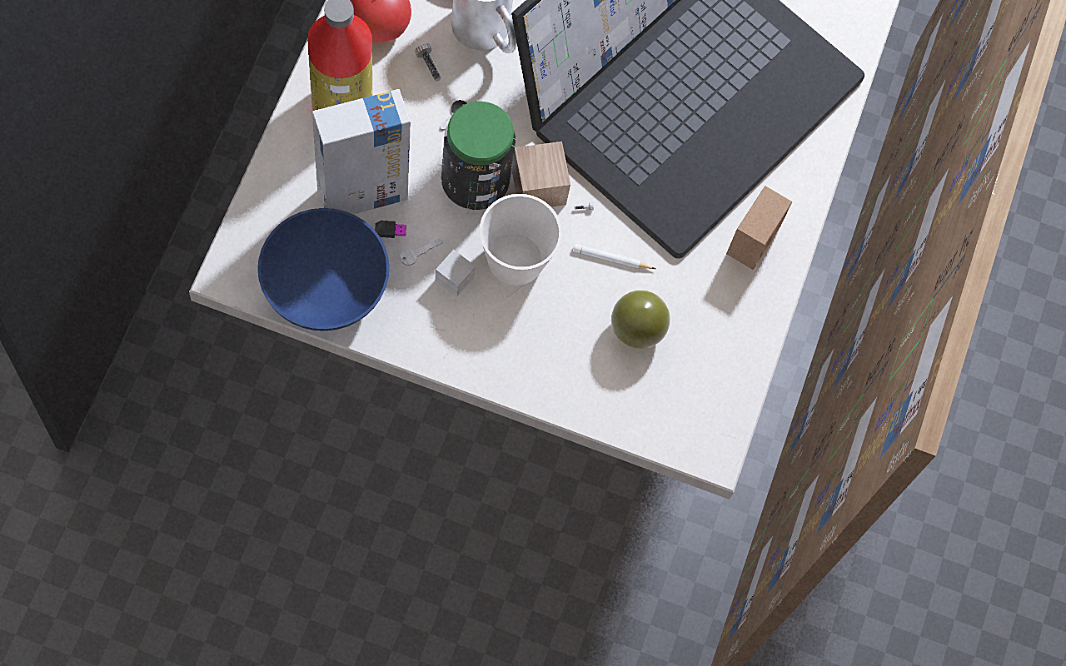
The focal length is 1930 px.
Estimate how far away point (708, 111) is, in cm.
219.9
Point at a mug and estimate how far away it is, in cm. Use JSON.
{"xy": [484, 24], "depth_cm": 216.4}
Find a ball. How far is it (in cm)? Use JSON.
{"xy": [640, 319], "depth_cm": 205.0}
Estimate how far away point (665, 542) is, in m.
2.951
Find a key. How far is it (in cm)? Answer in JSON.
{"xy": [415, 254], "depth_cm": 212.0}
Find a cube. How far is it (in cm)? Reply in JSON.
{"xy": [542, 172], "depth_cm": 211.1}
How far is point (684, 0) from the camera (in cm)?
224.9
